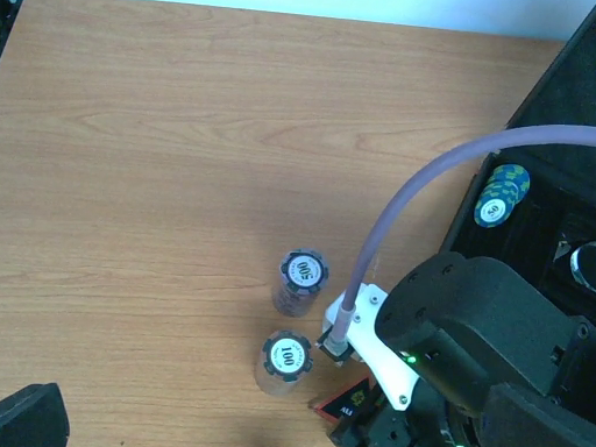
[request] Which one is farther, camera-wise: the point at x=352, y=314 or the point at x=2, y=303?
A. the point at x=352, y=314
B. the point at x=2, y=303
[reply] B. the point at x=2, y=303
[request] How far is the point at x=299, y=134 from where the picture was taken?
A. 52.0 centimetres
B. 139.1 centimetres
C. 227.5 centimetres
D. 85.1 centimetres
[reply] A. 52.0 centimetres
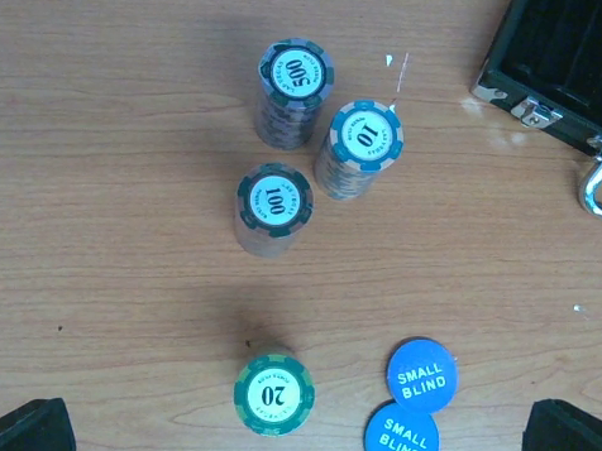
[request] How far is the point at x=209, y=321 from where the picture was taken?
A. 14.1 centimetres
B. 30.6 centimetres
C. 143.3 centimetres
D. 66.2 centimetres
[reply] B. 30.6 centimetres
